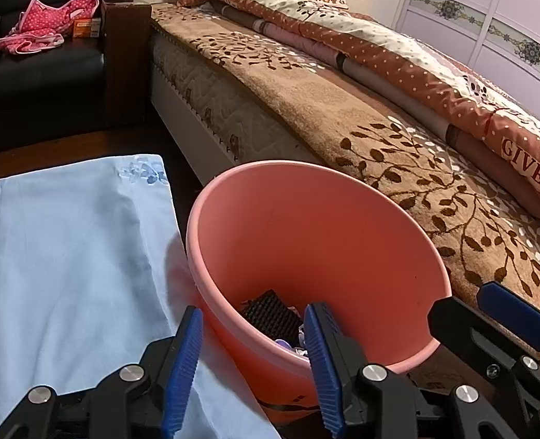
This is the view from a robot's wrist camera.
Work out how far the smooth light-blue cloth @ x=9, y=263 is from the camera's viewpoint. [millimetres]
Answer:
It's about 190 mm away.
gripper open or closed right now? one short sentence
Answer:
The gripper is open.
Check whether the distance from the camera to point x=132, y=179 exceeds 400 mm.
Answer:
Nope.
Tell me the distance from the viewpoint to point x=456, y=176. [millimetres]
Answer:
Roughly 423 mm.
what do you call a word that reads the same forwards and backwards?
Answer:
A palindrome
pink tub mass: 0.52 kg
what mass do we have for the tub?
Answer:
0.52 kg
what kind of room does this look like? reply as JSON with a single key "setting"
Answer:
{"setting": "bedroom or living area"}
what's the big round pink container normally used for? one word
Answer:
Storage
